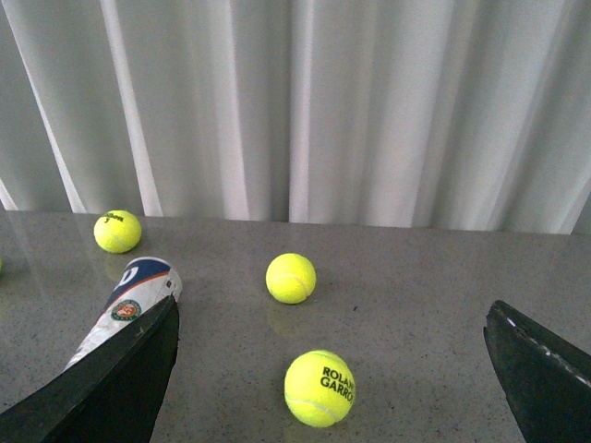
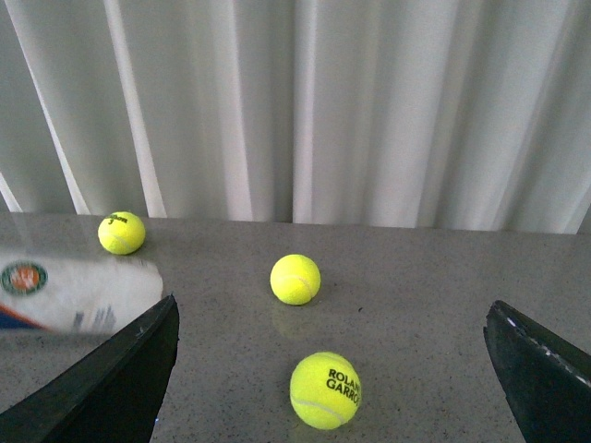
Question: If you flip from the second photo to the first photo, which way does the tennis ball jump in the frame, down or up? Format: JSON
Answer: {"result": "up"}

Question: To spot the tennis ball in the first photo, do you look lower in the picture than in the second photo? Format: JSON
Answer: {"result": "no"}

